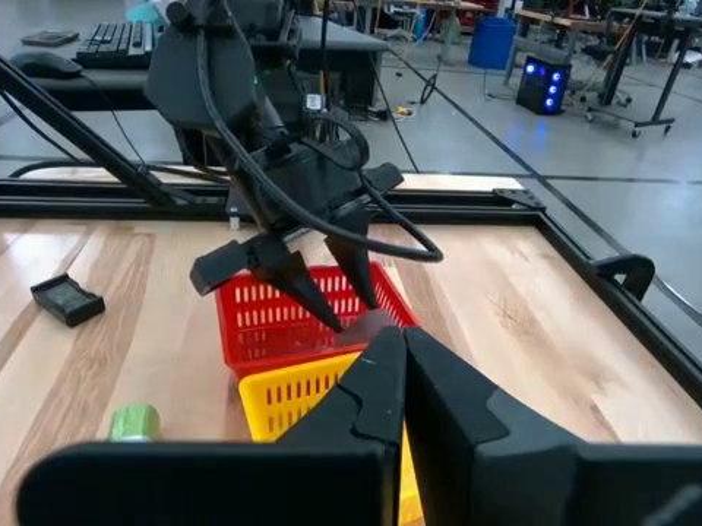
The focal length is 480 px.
Q1. The red tray at column 285, row 313 — depth?
Options: 34.4 inches | 8.8 inches | 17.4 inches | 67.9 inches
A1. 17.4 inches

Q2. How far do you reckon the red tray at column 285, row 313 is from pixel column 212, row 244?
Options: 12.1 inches | 6.8 inches
A2. 6.8 inches

Q3. Now find how far pixel column 401, row 146 is from pixel column 546, row 234.
Options: 114.2 inches | 220.6 inches
A3. 114.2 inches

Q4. What's the range from the camera to pixel column 212, row 244?
Options: 22.2 inches | 48.7 inches
A4. 22.2 inches

Q5. the depth at pixel column 546, row 234?
Options: 25.6 inches | 13.4 inches
A5. 25.6 inches

Q6. How far off is pixel column 160, row 63 from whoever took this picture?
Options: 34.7 inches | 15.8 inches | 23.4 inches | 10.7 inches
A6. 10.7 inches

